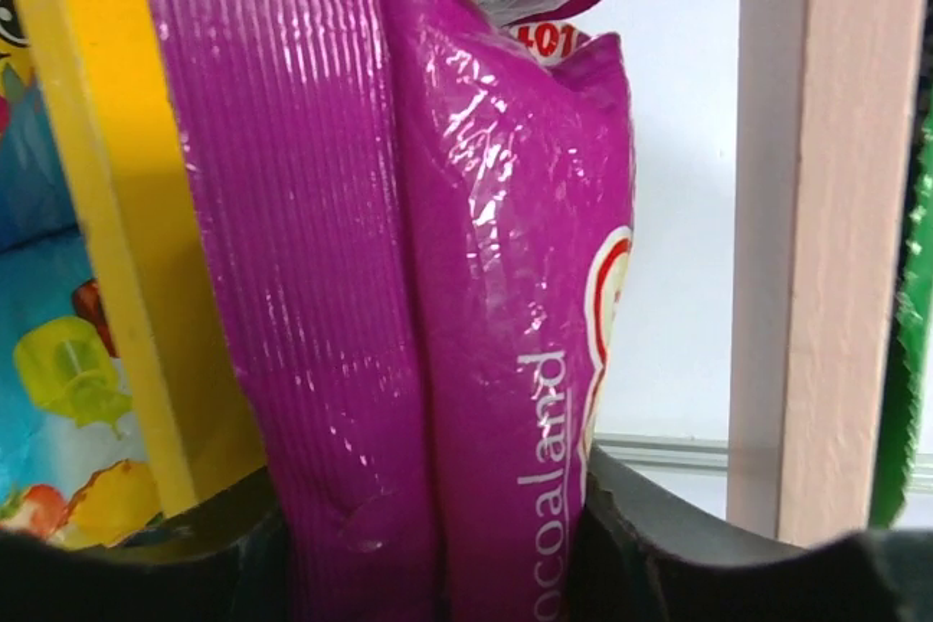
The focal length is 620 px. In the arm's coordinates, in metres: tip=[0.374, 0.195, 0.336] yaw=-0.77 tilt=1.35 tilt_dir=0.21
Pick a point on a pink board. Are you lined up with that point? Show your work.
Pink board: pixel (824, 259)
Going straight down, the gripper lands at: (42, 407)
Gap right in the picture ≈ -0.043 m (measured in the arm's xy plane; from this camera angle, the point appears right of the landing spot)
Gap up in the picture ≈ 0.025 m
Picture right, in the arm's axes = (cos(yaw), sin(yaw)) = (cos(-0.77), sin(-0.77)) = (0.718, -0.696)
Picture up, in the arm's axes = (-sin(yaw), cos(yaw)) = (0.696, 0.718)
Move = gap right · picture right + gap up · picture up = -0.043 · (0.718, -0.696) + 0.025 · (0.696, 0.718) = (-0.013, 0.048) m
Target = tip + move = (0.374, 0.195) + (-0.013, 0.048) = (0.361, 0.243) m
Distance to move = √((-0.013)² + 0.048²) = 0.050 m
Lined up (within 0.02 m)? 0.050 ≥ 0.02, so no
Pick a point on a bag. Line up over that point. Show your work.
Bag: pixel (464, 331)
Going straight down, the gripper lands at: (42, 407)
Gap right in the picture ≈ -0.068 m (measured in the arm's xy plane; from this camera angle, the point appears right of the landing spot)
Gap up in the picture ≈ 0.014 m
Picture right, in the arm's axes = (cos(yaw), sin(yaw)) = (cos(-0.77), sin(-0.77)) = (0.718, -0.696)
Picture up, in the arm's axes = (-sin(yaw), cos(yaw)) = (0.696, 0.718)
Move = gap right · picture right + gap up · picture up = -0.068 · (0.718, -0.696) + 0.014 · (0.696, 0.718) = (-0.039, 0.057) m
Target = tip + move = (0.374, 0.195) + (-0.039, 0.057) = (0.335, 0.252) m
Distance to move = √((-0.039)² + 0.057²) = 0.069 m
Lined up already (within 0.02 m)? 0.069 ≥ 0.02, so no
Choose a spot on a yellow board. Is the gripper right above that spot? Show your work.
Yellow board: pixel (105, 232)
Going straight down, the gripper lands at: (42, 407)
Gap right in the picture ≈ -0.049 m (measured in the arm's xy plane; from this camera angle, the point appears right of the landing spot)
Gap up in the picture ≈ 0.039 m
Picture right, in the arm's axes = (cos(yaw), sin(yaw)) = (cos(-0.77), sin(-0.77)) = (0.718, -0.696)
Picture up, in the arm's axes = (-sin(yaw), cos(yaw)) = (0.696, 0.718)
Move = gap right · picture right + gap up · picture up = -0.049 · (0.718, -0.696) + 0.039 · (0.696, 0.718) = (-0.008, 0.062) m
Target = tip + move = (0.374, 0.195) + (-0.008, 0.062) = (0.366, 0.257) m
Distance to move = √((-0.008)² + 0.062²) = 0.063 m
Lined up (within 0.02 m)? 0.063 ≥ 0.02, so no
